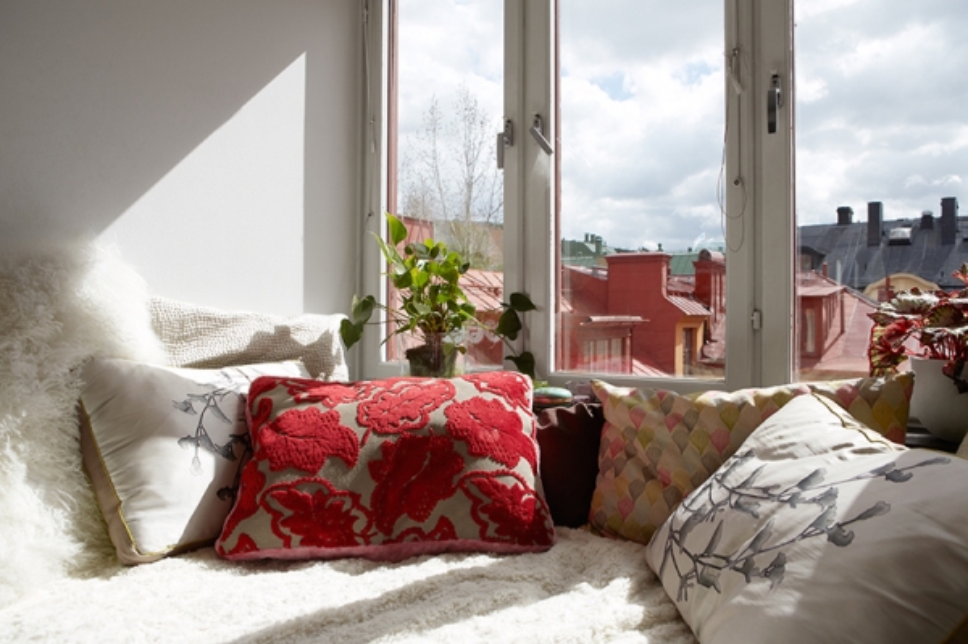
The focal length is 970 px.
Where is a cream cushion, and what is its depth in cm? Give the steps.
Location: (165, 449)
Edge pixels: (131, 562), (189, 370)
Size in the image = sqrt((189 - 131)^2 + (562 - 370)^2) = 201 px
True size ≈ 34.7 cm
Depth = focal length * true size / size in the image = 970 * 34.7 / 201 = 167.5 cm
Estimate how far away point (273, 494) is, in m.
1.643
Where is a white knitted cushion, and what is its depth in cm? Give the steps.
Location: (249, 338)
Edge pixels: (152, 325), (342, 349)
Size in the image = sqrt((342 - 152)^2 + (349 - 325)^2) = 192 px
True size ≈ 38.9 cm
Depth = focal length * true size / size in the image = 970 * 38.9 / 192 = 196.5 cm
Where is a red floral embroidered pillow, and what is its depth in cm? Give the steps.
Location: (388, 468)
Edge pixels: (242, 478), (536, 459)
Size in the image = sqrt((536 - 242)^2 + (478 - 459)^2) = 295 px
True size ≈ 50.6 cm
Depth = focal length * true size / size in the image = 970 * 50.6 / 295 = 166.4 cm
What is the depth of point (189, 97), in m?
2.075
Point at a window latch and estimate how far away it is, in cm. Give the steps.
Location: (773, 102)
Edge pixels: (770, 133), (775, 73)
Size in the image = sqrt((775 - 770)^2 + (133 - 73)^2) = 60 px
True size ≈ 11.5 cm
Depth = focal length * true size / size in the image = 970 * 11.5 / 60 = 185.9 cm
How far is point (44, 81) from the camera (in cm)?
181.8
